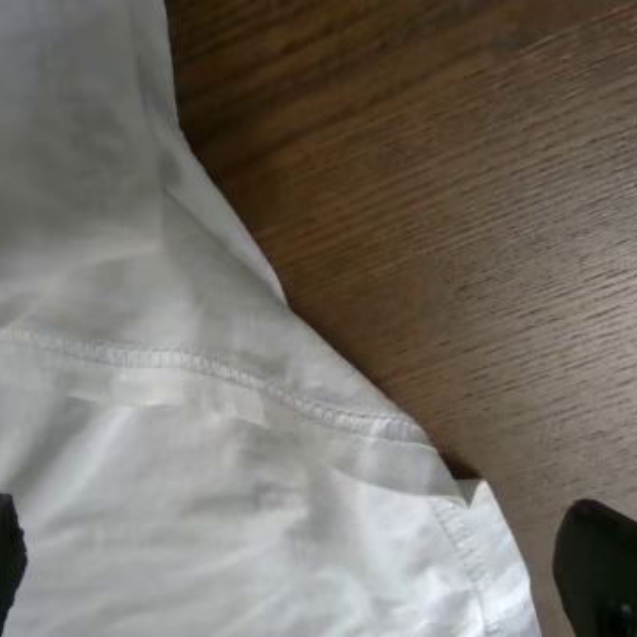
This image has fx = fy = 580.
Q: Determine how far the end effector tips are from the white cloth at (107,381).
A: About 9.4 centimetres
